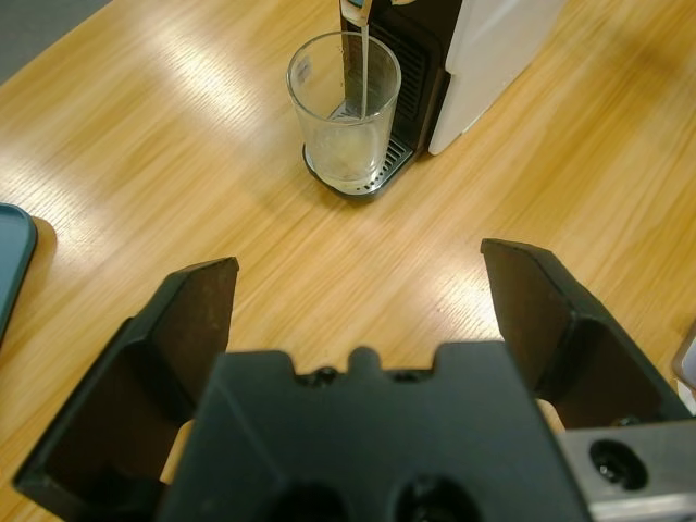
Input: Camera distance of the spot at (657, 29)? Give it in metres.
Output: 0.358 metres
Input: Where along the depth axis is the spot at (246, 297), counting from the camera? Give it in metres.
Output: 0.279 metres
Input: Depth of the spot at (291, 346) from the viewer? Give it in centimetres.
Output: 26.9 centimetres
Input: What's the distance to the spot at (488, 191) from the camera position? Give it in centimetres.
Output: 30.5 centimetres
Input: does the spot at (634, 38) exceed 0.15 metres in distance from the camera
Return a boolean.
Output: True
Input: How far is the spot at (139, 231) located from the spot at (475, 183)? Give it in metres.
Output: 0.315 metres
